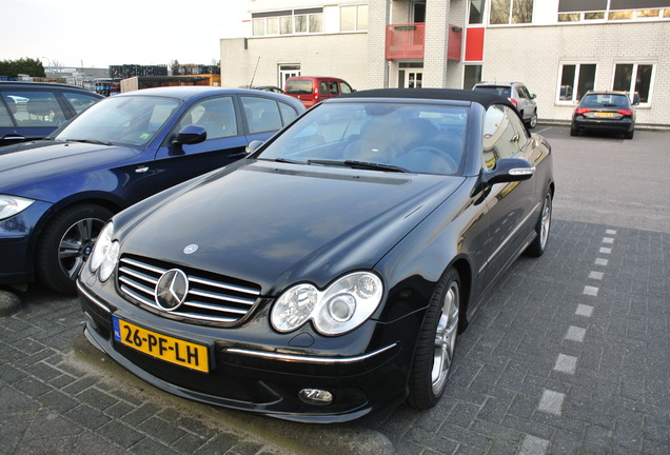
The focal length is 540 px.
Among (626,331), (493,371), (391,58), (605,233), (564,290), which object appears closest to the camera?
(493,371)

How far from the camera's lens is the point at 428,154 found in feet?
11.4

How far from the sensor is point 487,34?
25.2 meters

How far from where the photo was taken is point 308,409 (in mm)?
2242

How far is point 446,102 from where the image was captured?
3844mm

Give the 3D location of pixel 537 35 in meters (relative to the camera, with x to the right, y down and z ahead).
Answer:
(8.99, -8.53, 23.91)

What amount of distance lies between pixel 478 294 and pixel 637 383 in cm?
98

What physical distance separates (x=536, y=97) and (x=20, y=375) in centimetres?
2497

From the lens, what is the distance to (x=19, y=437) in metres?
2.49

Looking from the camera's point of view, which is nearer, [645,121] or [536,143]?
[536,143]

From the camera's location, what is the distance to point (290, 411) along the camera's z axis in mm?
2238

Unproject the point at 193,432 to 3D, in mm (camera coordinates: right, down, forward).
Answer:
(-666, 963, 2533)

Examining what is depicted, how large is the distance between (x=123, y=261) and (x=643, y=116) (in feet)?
80.8

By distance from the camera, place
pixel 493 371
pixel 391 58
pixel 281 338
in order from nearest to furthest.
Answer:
pixel 281 338 < pixel 493 371 < pixel 391 58

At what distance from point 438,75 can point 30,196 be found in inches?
930

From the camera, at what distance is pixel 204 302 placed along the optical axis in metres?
2.33

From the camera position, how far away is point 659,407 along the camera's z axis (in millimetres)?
2779

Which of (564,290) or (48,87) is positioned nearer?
(564,290)

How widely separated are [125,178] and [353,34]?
2624cm

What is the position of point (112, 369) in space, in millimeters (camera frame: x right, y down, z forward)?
(-1262, 803, 3053)

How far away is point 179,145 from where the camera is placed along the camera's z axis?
488 cm

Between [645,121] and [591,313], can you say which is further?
[645,121]

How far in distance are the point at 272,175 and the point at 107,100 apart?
2.99m
